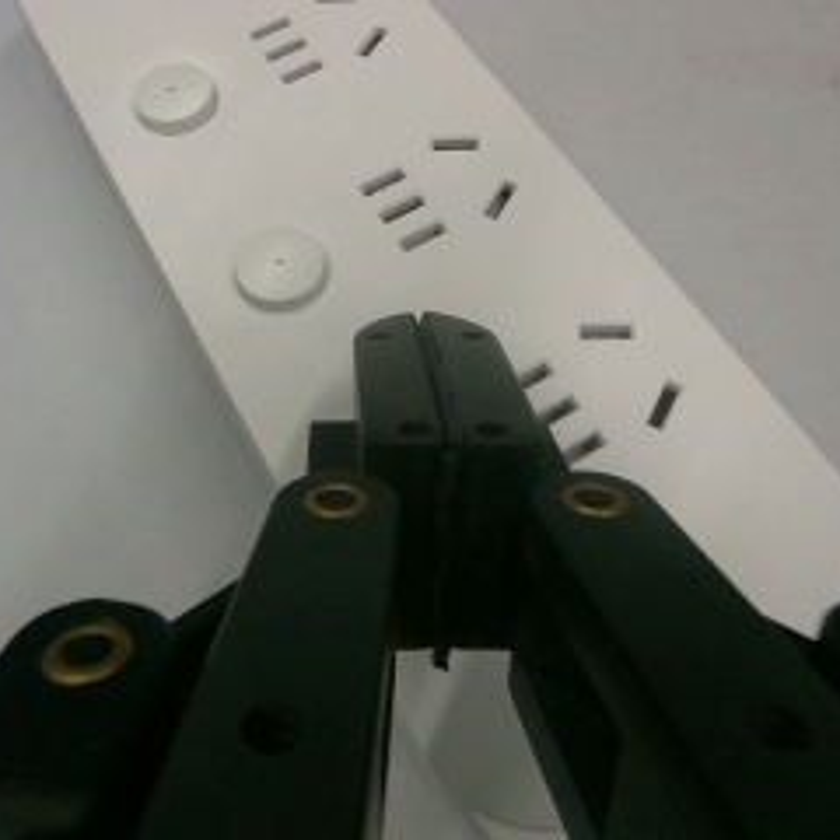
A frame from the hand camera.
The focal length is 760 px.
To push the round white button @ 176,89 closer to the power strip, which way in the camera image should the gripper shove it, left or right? Right
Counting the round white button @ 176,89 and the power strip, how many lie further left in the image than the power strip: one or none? One
